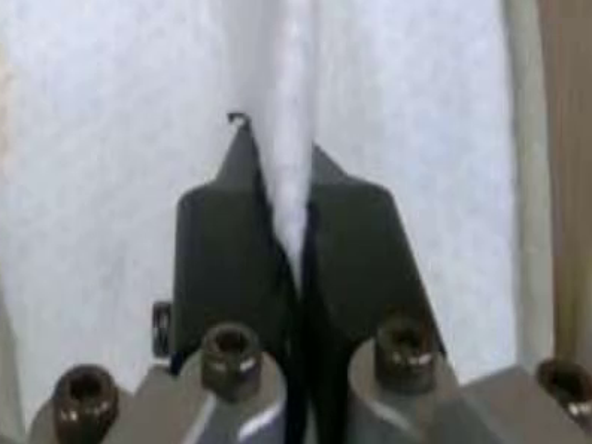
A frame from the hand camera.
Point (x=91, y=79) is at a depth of 16.0 cm.
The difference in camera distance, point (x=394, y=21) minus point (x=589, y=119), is -15.1 cm.
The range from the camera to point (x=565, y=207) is 30.6 cm.
